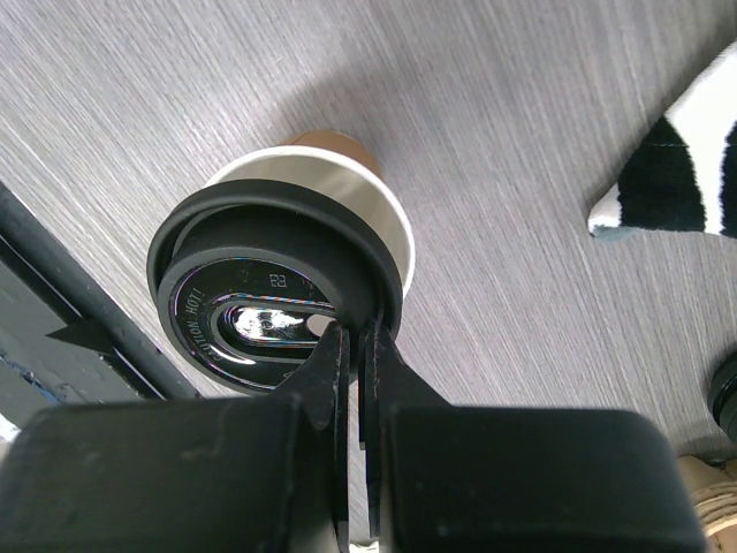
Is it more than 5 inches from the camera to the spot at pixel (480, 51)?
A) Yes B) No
A)
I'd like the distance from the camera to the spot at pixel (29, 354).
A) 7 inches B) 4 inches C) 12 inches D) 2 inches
C)
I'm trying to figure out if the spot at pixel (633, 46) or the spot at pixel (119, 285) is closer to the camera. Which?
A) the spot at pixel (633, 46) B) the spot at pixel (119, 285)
A)
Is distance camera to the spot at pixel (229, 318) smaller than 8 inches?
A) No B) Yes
B)
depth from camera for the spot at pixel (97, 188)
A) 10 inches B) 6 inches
A)
